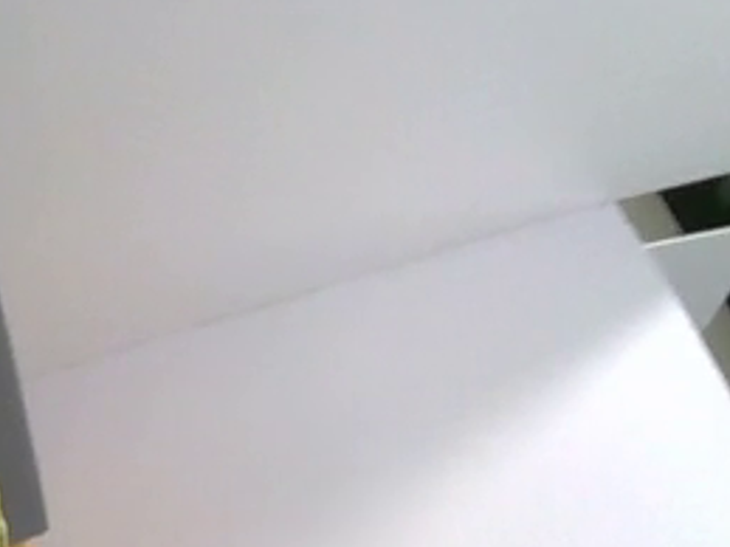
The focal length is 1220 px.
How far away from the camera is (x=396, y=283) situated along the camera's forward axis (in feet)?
3.70

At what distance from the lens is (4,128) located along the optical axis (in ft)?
2.36

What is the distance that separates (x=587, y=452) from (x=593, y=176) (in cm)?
25.1

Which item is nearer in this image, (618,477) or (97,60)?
(97,60)

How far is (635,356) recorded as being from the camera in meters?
1.15

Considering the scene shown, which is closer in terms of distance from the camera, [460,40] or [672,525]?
[460,40]

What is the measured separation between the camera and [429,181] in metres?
1.03

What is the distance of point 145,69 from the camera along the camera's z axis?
29.20 inches

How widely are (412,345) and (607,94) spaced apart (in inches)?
9.90

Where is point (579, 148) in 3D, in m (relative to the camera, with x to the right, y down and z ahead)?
(0.171, -0.101, 1.109)

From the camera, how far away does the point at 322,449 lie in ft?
3.35

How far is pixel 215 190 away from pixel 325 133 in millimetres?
87

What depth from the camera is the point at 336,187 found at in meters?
0.96

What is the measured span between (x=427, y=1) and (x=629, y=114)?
12.80 inches

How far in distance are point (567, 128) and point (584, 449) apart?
266 millimetres

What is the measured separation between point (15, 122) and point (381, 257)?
1.464ft

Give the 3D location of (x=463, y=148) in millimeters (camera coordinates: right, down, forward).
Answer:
(70, -95, 1014)

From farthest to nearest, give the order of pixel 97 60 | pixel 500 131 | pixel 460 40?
pixel 500 131
pixel 460 40
pixel 97 60

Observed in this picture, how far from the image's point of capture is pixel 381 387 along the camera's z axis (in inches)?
42.01

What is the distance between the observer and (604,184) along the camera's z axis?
1195mm

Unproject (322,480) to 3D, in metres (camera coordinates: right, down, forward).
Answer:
(-0.036, 0.170, 1.007)

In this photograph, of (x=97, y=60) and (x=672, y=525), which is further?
(x=672, y=525)

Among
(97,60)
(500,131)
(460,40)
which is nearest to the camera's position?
(97,60)
